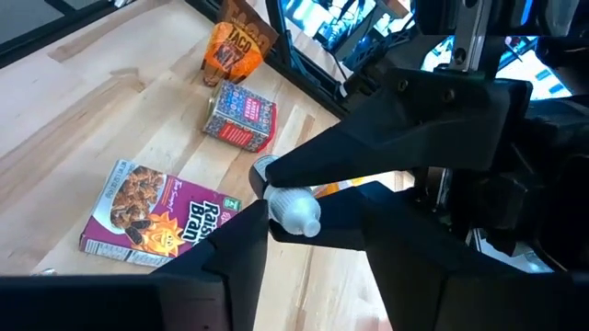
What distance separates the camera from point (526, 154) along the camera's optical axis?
0.373 ft

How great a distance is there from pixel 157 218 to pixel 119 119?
0.450 ft

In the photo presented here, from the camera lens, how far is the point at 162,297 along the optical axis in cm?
3.6

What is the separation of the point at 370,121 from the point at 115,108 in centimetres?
30.6

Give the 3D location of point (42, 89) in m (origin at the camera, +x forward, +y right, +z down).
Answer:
(0.291, -0.245, -0.073)

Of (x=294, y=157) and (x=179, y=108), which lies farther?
(x=179, y=108)

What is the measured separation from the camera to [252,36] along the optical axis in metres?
0.371

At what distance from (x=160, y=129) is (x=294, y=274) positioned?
0.749 feet

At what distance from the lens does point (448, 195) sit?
135 millimetres

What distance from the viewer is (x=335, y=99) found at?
1.806 ft

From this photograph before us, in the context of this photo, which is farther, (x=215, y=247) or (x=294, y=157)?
(x=294, y=157)

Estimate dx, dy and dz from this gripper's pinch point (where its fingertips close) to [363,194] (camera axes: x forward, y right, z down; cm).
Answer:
(3.2, 2.2, -0.4)

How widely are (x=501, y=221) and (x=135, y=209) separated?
248 millimetres

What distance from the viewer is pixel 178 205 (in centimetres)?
26.8

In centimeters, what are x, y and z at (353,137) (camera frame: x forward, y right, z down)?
(11.2, 2.2, -1.0)

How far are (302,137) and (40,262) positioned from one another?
34.6 centimetres

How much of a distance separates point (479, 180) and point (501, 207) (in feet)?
0.042

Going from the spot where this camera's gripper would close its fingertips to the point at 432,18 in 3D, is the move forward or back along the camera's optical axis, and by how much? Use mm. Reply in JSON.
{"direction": "forward", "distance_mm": 24}

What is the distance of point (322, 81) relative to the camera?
1.863ft

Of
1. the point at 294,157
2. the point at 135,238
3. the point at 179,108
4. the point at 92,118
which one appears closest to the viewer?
the point at 294,157

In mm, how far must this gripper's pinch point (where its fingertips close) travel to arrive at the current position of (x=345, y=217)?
16

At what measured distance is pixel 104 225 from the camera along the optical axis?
0.746 ft

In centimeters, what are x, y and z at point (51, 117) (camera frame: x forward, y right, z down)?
(28.3, -23.1, -4.4)

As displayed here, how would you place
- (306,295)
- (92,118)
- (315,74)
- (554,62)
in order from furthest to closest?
(315,74) → (306,295) → (92,118) → (554,62)

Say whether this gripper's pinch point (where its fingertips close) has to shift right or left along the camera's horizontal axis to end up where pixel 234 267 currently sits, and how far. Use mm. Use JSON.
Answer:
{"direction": "left", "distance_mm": 23}

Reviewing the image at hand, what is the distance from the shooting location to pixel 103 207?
0.233 metres
